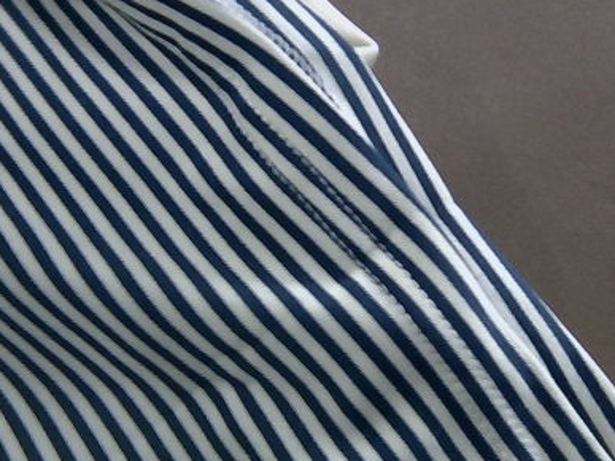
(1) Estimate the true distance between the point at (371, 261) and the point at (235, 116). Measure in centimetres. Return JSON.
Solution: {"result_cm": 4.9}
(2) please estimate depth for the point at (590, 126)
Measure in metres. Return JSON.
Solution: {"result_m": 0.189}
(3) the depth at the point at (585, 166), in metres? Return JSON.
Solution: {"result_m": 0.186}
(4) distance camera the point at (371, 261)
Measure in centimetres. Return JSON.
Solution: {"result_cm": 16.9}
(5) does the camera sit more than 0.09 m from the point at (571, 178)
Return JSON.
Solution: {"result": true}
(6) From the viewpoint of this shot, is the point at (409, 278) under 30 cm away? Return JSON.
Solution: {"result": true}
